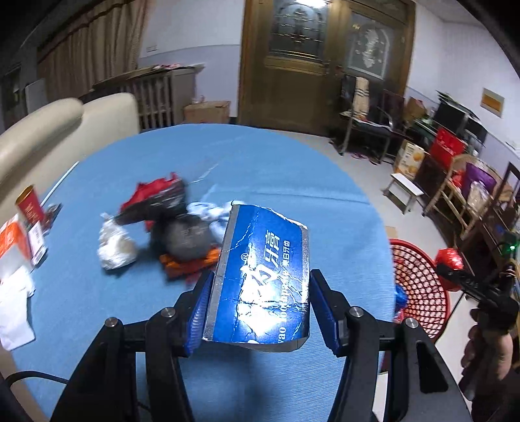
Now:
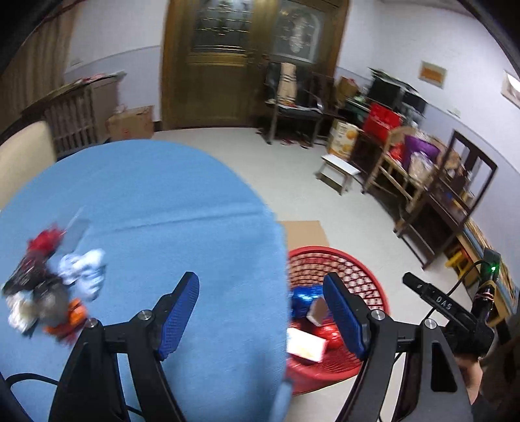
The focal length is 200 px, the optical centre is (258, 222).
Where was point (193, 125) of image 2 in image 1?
[268, 126]
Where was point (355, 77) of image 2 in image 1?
[423, 98]
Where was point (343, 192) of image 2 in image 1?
[406, 212]
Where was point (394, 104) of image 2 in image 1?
[458, 130]
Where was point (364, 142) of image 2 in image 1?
[428, 165]
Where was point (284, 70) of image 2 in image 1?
[358, 84]
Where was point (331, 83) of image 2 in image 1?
[401, 102]
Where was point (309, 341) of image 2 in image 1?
hidden
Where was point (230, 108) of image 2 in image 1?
[305, 115]
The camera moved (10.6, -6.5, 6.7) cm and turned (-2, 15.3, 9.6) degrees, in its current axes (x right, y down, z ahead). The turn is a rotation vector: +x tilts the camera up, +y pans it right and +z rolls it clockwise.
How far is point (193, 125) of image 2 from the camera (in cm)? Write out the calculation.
Match in image 1: (268, 126)
Lens distortion: too large to triangulate
Depth by eye ≈ 232.0 cm
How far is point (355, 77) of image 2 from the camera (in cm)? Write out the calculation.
Match in image 1: (423, 98)
Lens distortion: too large to triangulate
Depth by eye ≈ 215.7 cm
